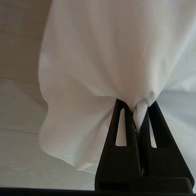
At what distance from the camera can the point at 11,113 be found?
724 millimetres

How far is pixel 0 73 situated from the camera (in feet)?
2.491

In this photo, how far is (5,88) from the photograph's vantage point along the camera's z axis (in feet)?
2.471

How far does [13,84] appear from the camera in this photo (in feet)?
2.457

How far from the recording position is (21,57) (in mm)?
775

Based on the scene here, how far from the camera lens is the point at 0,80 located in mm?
757
